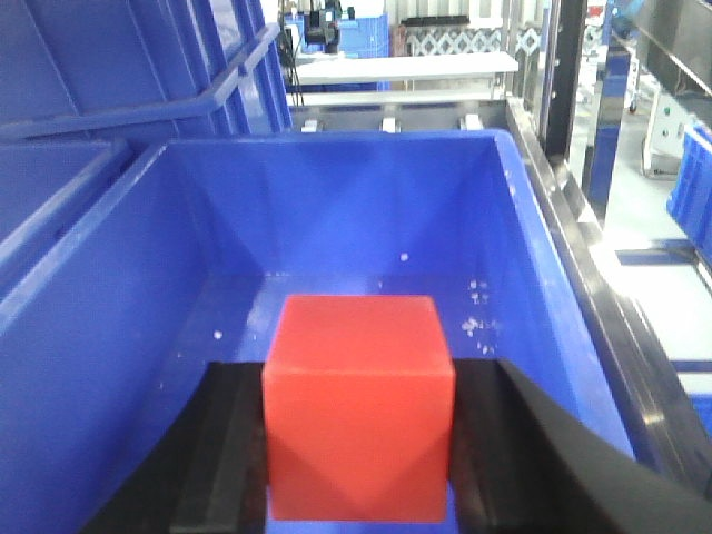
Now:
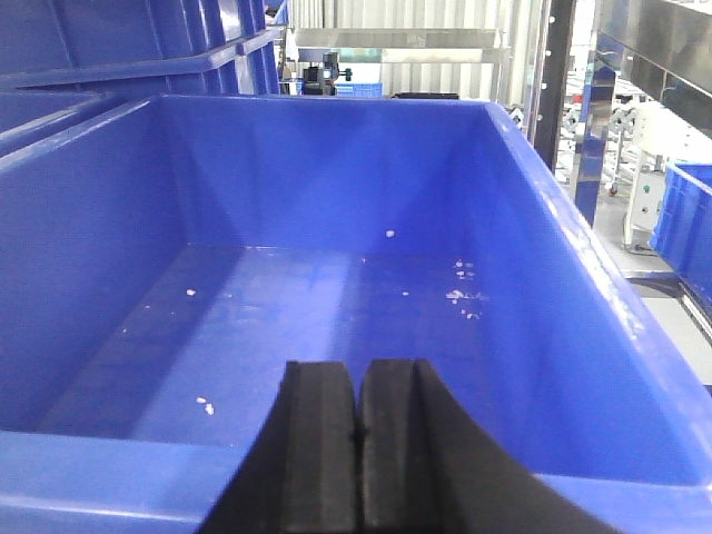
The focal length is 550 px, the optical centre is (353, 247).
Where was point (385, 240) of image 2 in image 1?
[400, 263]
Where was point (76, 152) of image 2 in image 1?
[99, 242]
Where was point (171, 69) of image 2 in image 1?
[177, 113]
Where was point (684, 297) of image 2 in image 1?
[700, 265]
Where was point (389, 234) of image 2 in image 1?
[404, 257]
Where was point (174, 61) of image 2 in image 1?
[179, 105]
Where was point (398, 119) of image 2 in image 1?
[408, 154]
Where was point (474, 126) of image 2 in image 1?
[483, 158]
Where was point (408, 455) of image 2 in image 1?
on the gripper
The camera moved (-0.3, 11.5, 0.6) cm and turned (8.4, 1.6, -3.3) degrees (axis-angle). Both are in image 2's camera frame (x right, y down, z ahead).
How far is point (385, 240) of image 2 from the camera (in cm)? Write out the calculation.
Match in image 1: (400, 263)
Lens distortion: small
Without the rotation = (400, 263) rotated by (-8.4, -1.6, 3.3) degrees = (382, 347)
Parallax in y = 347 - 240 = 107 px
Pixels from centre = 347 - 247 = 100 px
Depth = (focal length * move down - pixels from centre * move ahead) / parallax = (550 * 11.5 - 100 * 0.6) / 107 = (6325 - 60) / 107 = 6265 / 107 = 58.6 cm
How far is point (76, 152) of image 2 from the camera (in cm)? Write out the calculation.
Match in image 1: (99, 242)
Lens distortion: small
Without the rotation = (99, 242) rotated by (-8.4, -1.6, 3.3) degrees = (76, 308)
Parallax in y = 308 - 152 = 156 px
Pixels from centre = 308 - 247 = 61 px
Depth = (focal length * move down - pixels from centre * move ahead) / parallax = (550 * 11.5 - 61 * 0.6) / 156 = (6325 - 36.6) / 156 = 6288.4 / 156 = 40.3 cm
